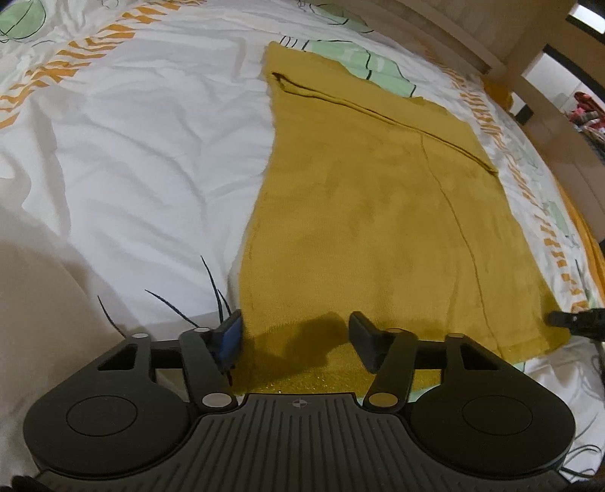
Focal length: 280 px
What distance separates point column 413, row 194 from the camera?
~25 centimetres
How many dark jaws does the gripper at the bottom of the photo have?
Two jaws
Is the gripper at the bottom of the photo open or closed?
The gripper is open, with a gap between its two jaws.
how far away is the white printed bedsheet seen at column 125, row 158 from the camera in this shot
~15 centimetres
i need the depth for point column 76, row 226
~12 centimetres
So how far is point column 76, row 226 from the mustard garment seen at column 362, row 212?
~19 centimetres
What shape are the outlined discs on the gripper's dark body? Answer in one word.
Round
